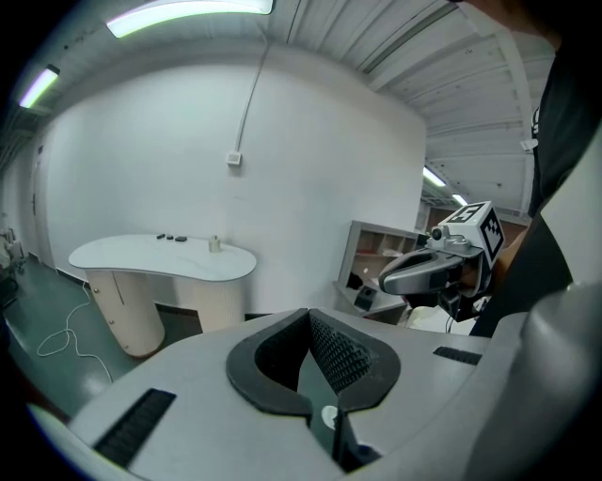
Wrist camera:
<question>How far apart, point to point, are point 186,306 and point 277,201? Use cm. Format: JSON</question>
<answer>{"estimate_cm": 127.3}</answer>
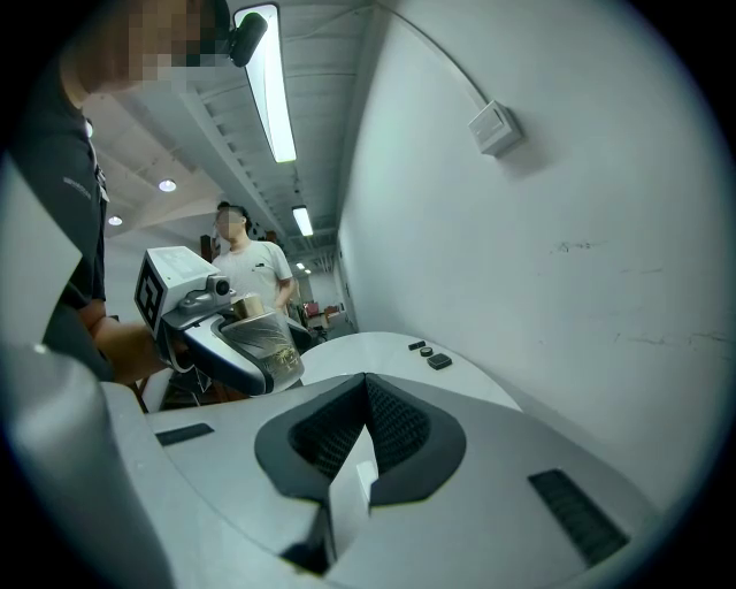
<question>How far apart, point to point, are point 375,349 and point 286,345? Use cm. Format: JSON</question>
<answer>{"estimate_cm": 71.4}</answer>
